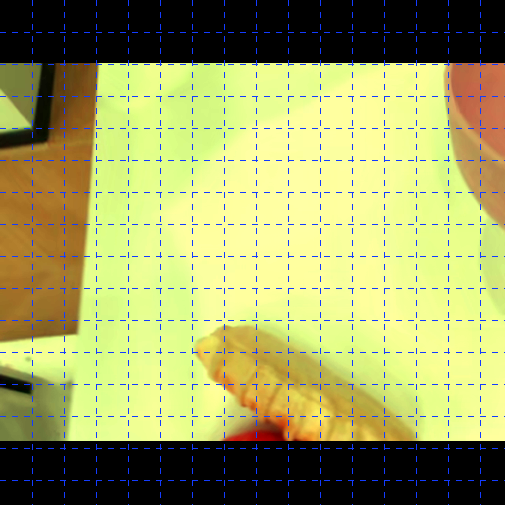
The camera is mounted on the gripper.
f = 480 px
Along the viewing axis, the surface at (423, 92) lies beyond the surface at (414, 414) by 9.2 centimeters.
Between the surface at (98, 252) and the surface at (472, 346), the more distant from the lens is the surface at (98, 252).
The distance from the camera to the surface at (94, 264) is 34.2 centimeters.
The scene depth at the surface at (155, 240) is 34.3 centimeters.
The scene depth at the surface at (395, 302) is 30.6 centimeters.
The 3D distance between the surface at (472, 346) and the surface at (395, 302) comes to 5.0 centimeters.
